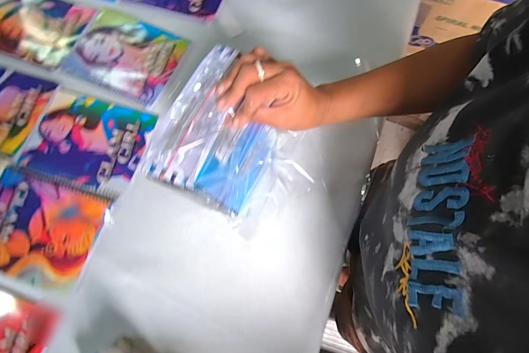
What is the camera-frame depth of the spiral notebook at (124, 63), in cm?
55.2
